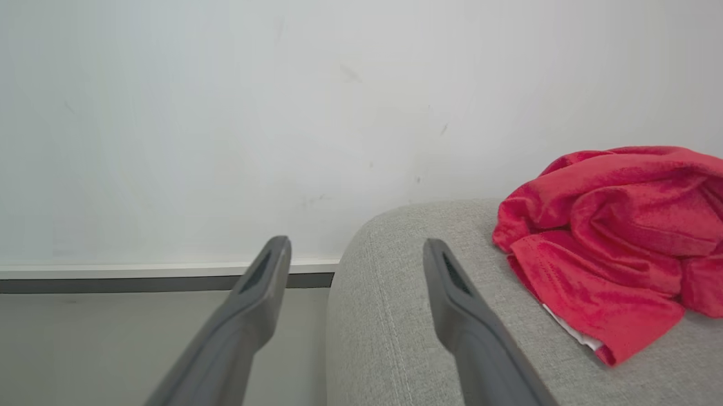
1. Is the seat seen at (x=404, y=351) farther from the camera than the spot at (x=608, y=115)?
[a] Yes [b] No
[b]
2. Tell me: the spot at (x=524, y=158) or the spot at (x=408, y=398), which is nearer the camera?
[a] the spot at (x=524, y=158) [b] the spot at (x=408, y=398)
[b]
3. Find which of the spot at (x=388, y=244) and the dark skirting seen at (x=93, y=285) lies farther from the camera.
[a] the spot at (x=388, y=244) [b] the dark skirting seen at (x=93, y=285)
[b]
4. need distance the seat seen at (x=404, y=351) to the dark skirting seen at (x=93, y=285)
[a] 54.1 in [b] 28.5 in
[b]
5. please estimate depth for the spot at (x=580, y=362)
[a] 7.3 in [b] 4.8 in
[a]
